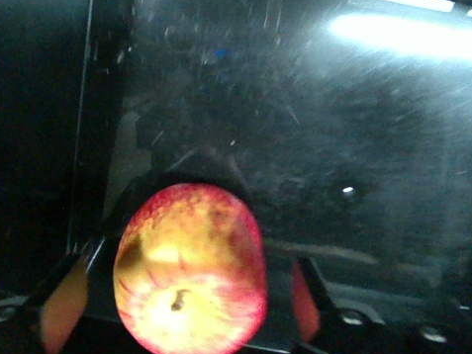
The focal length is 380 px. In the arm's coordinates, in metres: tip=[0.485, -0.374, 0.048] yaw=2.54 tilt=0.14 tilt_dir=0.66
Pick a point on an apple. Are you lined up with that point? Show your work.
Apple: at (191, 276)
Where the gripper would land: (188, 279)
Error right in the picture ~ 0.003 m
Error up in the picture ~ 0.013 m
Picture right, in the arm's axes = (cos(yaw), sin(yaw)) = (cos(2.54), sin(2.54)) = (-0.824, 0.566)
Picture up, in the arm's axes = (-sin(yaw), cos(yaw)) = (-0.566, -0.824)
Move = error right * picture right + error up * picture up = 0.003 * (-0.824, 0.566) + 0.013 * (-0.566, -0.824) = (-0.010, -0.009) m
New position = tip + move = (0.485, -0.374) + (-0.010, -0.009) = (0.475, -0.383) m
Length of the move = sqrt((-0.010)**2 + (-0.009)**2) = 0.013 m
Lined up (within 0.02 m)? 0.013 < 0.02, so yes
